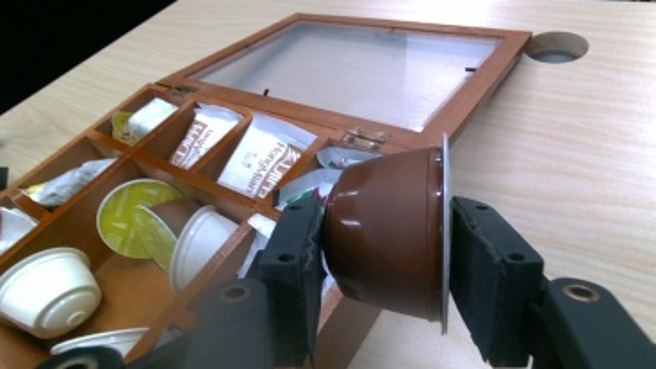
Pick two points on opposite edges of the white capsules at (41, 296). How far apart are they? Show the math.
True span ≈ 4.8 cm
Edge pixels: (27, 258), (57, 336)
Span in pixels = √((57 - 27)² + (336 - 258)²) = 84 px
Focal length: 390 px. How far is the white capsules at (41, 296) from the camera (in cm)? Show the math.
Depth = focal length × true span / span in pixels = 390 × 4.8 / 84 = 22.3 cm
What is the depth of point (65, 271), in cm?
22.3
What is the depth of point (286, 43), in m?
0.39
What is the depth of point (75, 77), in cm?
49.8
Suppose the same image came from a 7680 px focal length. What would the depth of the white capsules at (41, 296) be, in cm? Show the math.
Depth = focal length × true span / span in pixels = 7680 × 4.8 / 84 = 438.9 cm
